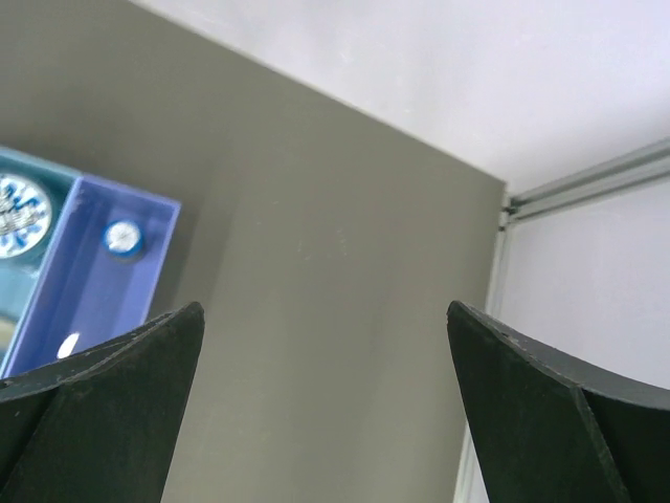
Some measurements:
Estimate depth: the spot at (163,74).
41.2 cm
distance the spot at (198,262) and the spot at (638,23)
41.1 cm
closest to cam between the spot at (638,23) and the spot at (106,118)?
The spot at (638,23)
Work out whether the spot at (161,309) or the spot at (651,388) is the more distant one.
The spot at (161,309)
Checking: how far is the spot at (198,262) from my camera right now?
39.8 cm
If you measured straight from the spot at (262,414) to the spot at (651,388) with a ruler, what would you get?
36.9 cm
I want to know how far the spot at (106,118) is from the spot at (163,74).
7.3 cm
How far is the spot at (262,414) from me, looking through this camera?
39.7 cm
